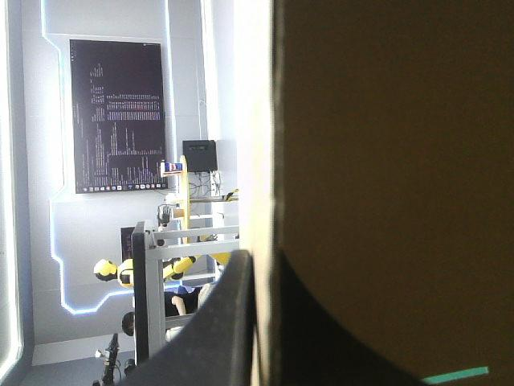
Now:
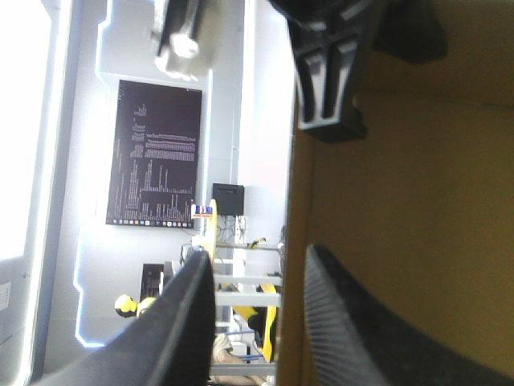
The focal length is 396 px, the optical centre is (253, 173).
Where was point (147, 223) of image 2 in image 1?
[119, 188]
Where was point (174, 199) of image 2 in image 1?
[145, 161]
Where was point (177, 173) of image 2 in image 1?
[143, 134]
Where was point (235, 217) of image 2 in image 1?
[209, 173]
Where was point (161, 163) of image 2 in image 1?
[125, 125]
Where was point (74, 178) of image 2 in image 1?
[35, 149]
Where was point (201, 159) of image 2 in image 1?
[168, 117]
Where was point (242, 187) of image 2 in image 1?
[214, 142]
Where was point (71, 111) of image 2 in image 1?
[21, 77]
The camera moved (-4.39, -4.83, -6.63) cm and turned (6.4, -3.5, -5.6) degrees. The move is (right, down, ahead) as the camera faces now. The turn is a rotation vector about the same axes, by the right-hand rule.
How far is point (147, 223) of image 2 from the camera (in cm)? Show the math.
Same point in image 1: (119, 188)
Lens distortion: small
Corrected for the turn = (119, 188) rotated by (-6.4, 3.5, 5.6) degrees = (141, 220)
Disparity in x = 141 − 147 = -6 px, too small to triangulate
Estimated depth ≈ 543.0 cm
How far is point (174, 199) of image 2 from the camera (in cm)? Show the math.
Same point in image 1: (145, 161)
Lens distortion: small
Corrected for the turn = (145, 161) rotated by (-6.4, 3.5, 5.6) degrees = (170, 196)
Disparity in x = 170 − 174 = -4 px, too small to triangulate
Estimated depth ≈ 558.4 cm
